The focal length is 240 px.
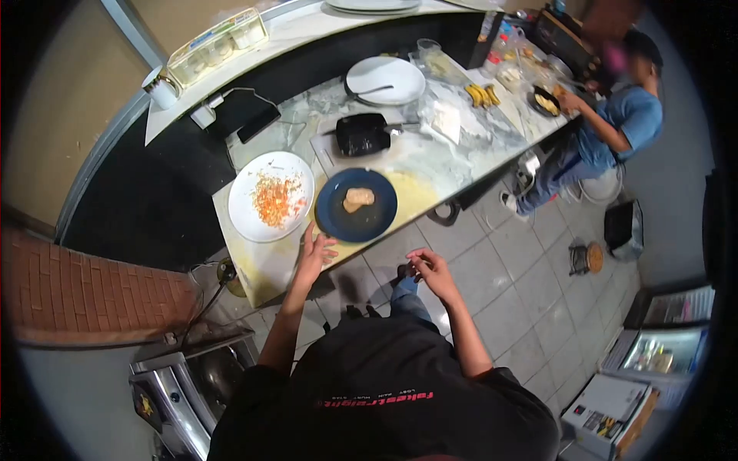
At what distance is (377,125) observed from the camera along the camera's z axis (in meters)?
0.626

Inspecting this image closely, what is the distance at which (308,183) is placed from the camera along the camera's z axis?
633mm

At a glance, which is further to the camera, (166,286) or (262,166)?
(166,286)

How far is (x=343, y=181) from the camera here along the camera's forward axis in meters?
0.608

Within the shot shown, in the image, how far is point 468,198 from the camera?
1.535m

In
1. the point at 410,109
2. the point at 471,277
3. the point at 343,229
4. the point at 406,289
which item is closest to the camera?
the point at 343,229

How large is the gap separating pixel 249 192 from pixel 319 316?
1048 millimetres

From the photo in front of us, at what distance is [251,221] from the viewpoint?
24.23 inches

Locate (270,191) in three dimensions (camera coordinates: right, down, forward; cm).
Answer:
(-25.2, -10.6, 61.9)

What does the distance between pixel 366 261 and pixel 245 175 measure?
3.276 ft

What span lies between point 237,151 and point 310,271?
535mm

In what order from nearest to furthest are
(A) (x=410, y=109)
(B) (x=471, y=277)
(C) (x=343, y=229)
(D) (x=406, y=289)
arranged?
1. (C) (x=343, y=229)
2. (A) (x=410, y=109)
3. (D) (x=406, y=289)
4. (B) (x=471, y=277)

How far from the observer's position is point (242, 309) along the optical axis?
137.0 centimetres

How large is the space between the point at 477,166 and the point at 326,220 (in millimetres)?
480

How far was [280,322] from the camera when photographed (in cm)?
42.1

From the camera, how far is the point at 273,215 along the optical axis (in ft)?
2.005

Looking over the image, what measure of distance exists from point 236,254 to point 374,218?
0.409 m

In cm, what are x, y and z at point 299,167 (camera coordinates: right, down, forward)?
(-17.8, -18.0, 64.6)

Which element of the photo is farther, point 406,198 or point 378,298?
point 378,298

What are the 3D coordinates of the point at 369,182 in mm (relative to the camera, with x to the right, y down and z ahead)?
(20, -123, 609)

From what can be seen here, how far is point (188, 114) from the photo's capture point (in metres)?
0.441

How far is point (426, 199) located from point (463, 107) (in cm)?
40.6

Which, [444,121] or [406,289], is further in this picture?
[406,289]
